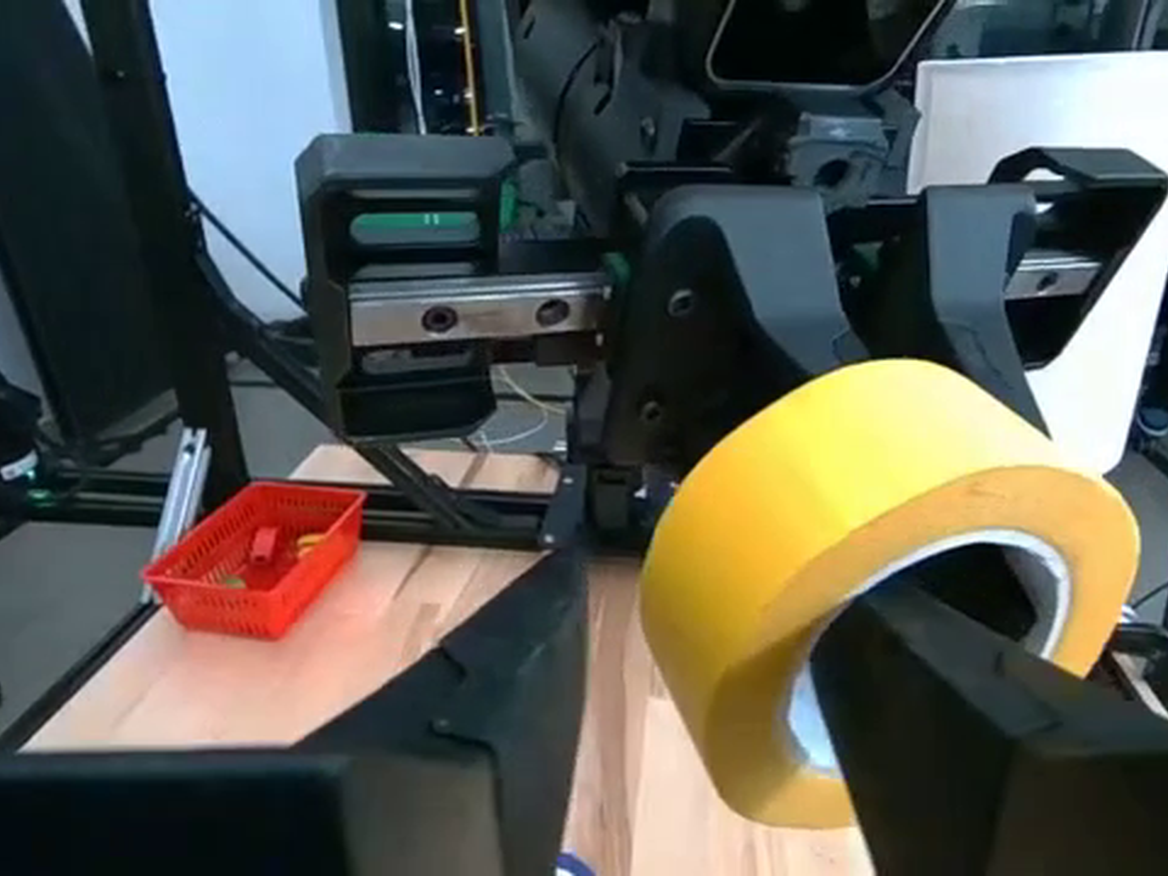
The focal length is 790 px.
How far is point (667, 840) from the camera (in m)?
0.458
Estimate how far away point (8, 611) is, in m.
1.948
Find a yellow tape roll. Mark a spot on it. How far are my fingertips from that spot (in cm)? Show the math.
Where the fingertips would meet: at (706, 571), depth ≈ 10.9 cm
Yellow tape roll: at (889, 470), depth ≈ 8.9 cm
Forward = object depth − fingertip depth = 8.9 − 10.9 = -2.0 cm
Right of the fingertips ≈ 1.9 cm
Down from the fingertips ≈ -1.5 cm
Total distance = √(forward² + right² + down²) = √((-2.0)² + 1.9² + (-1.5)²) = 3.1 cm
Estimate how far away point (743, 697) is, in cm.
9.4
